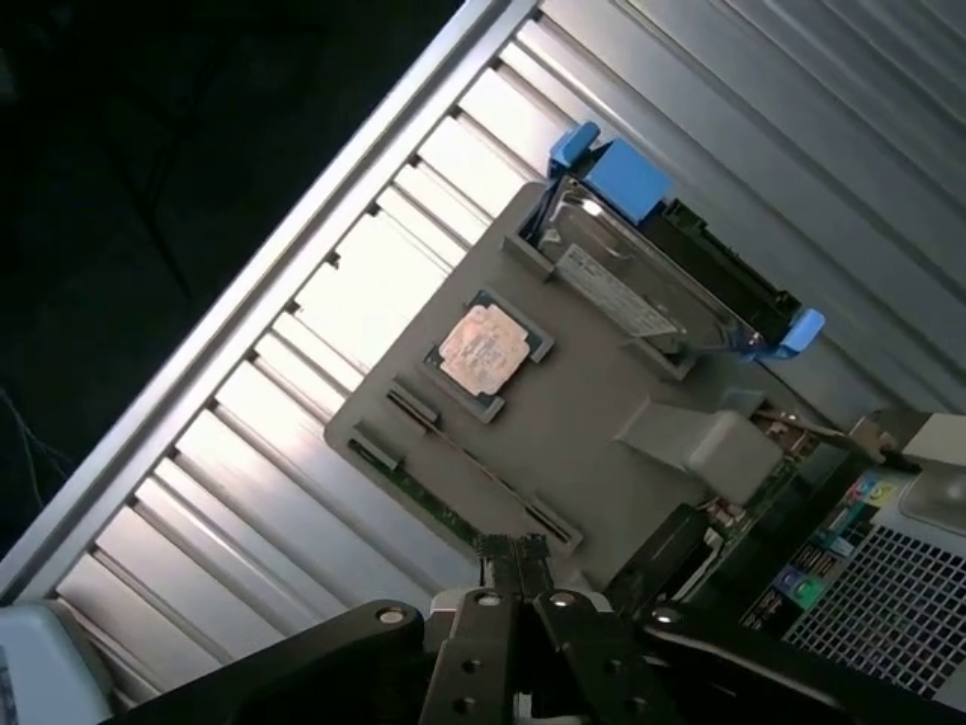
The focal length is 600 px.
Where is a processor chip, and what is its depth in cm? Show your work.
Position in the image: (485, 348)
Opposite edges: (457, 382), (510, 318)
Span in the image = √((510 - 457)² + (382 - 318)²) = 83 px
Physical span ≈ 4.9 cm
Distance = focal length × physical span / span in the image = 600 × 4.9 / 83 = 35.4 cm
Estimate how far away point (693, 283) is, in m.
0.219
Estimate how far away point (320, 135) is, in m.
1.148
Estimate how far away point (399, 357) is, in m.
0.364
